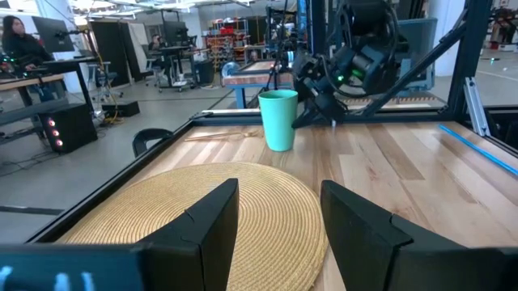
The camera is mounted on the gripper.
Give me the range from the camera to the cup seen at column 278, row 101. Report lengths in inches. Looks like 20.7 inches.
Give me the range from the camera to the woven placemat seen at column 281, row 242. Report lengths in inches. Looks like 12.8 inches.
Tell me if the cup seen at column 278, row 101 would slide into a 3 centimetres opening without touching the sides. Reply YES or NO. NO
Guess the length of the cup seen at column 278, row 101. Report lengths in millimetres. It measures roughly 135 millimetres.
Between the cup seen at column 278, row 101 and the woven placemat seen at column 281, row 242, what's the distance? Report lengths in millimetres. Around 290 millimetres.
